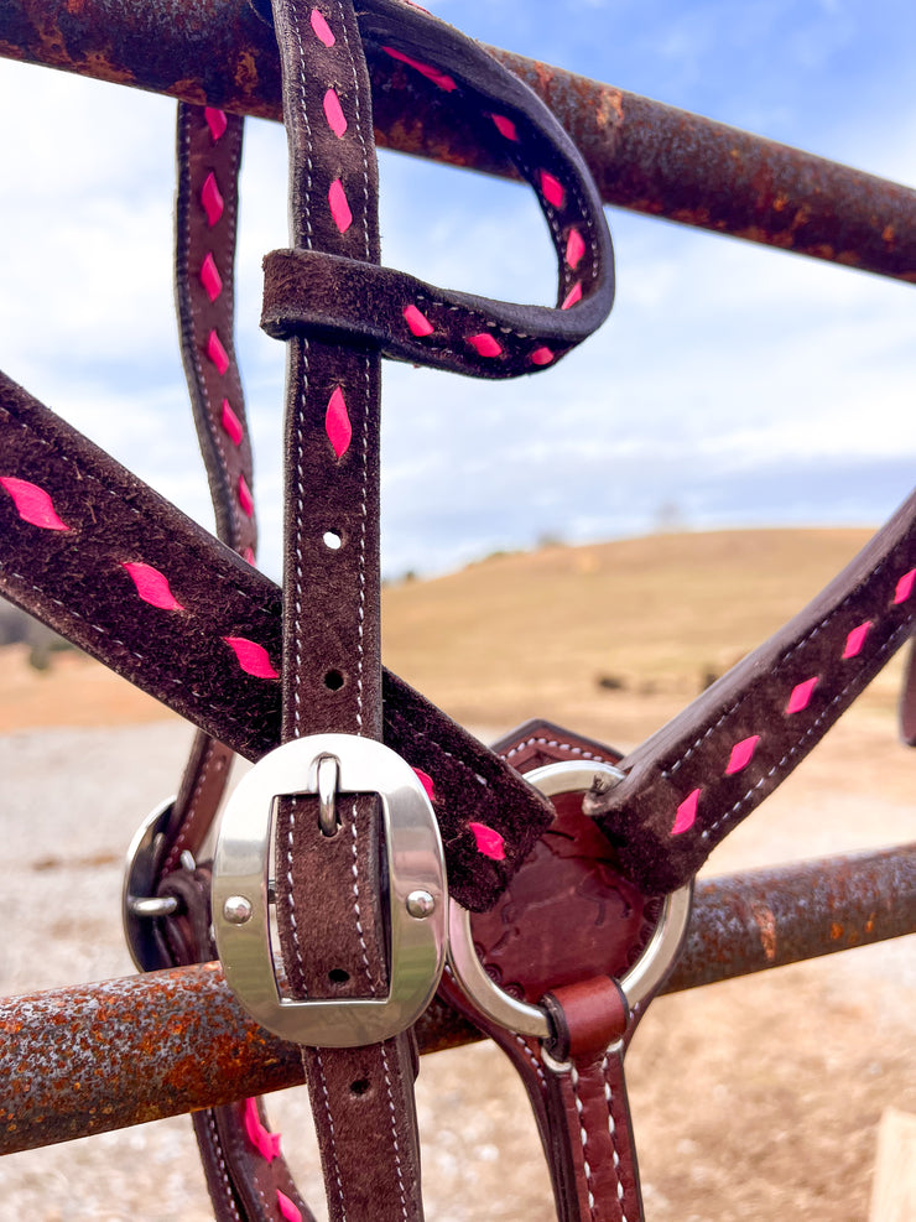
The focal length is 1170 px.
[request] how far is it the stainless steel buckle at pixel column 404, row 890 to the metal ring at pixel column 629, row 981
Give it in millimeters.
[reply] Roughly 82 millimeters in a straight line.
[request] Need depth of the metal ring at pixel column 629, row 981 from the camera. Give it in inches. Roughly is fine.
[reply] Approximately 11 inches.
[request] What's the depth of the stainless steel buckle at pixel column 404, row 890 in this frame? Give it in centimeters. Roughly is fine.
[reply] The camera is 22 centimeters from the stainless steel buckle at pixel column 404, row 890.
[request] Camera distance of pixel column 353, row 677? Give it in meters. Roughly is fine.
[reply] The depth is 0.23 meters.
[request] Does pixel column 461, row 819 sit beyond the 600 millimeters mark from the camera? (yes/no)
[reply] no
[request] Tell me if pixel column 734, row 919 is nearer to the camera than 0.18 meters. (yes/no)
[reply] no
